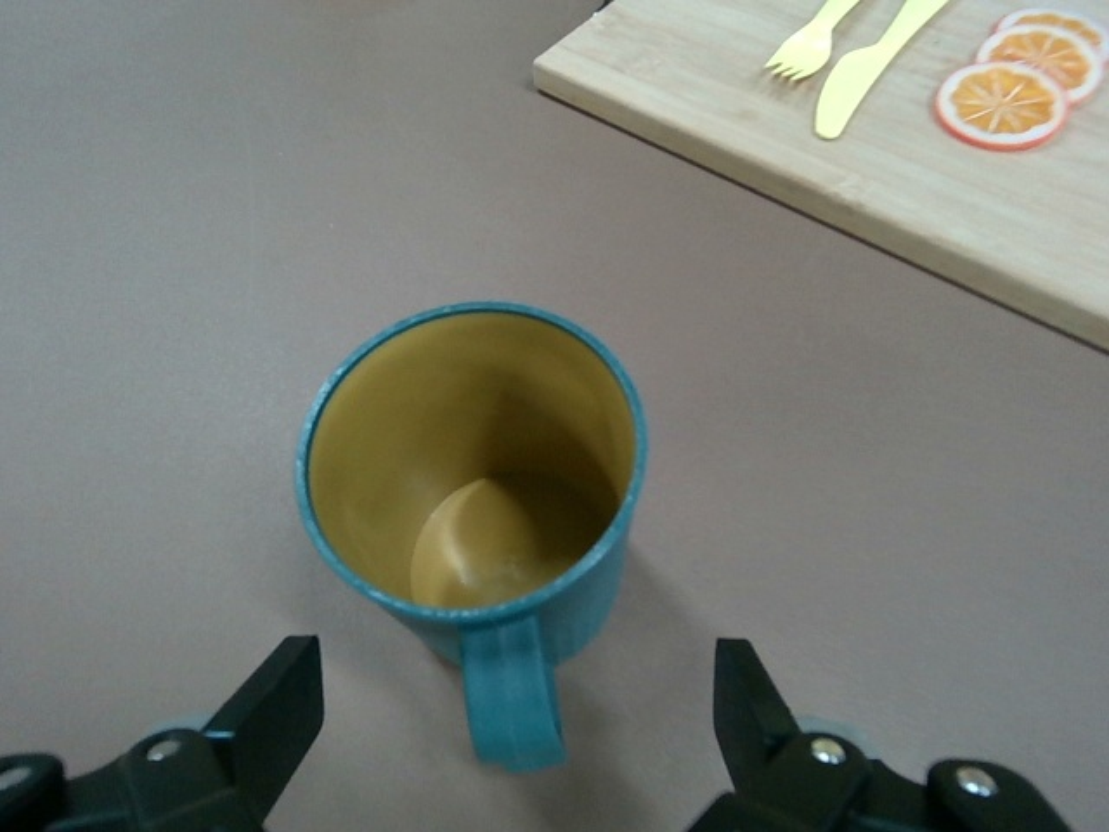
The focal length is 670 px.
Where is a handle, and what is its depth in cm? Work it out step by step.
Position in the image: (506, 668)
Edge pixels: (466, 702), (555, 689)
Size in the image = √((555 - 466)² + (702 - 689)²) = 90 px
True size ≈ 1.9 cm
Depth = focal length · true size / size in the image = 670 · 1.9 / 90 = 14.1 cm
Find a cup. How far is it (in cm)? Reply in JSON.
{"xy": [472, 458], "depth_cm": 24.0}
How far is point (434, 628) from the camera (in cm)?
14.4
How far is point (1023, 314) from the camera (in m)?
0.287
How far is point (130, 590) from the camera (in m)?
0.242
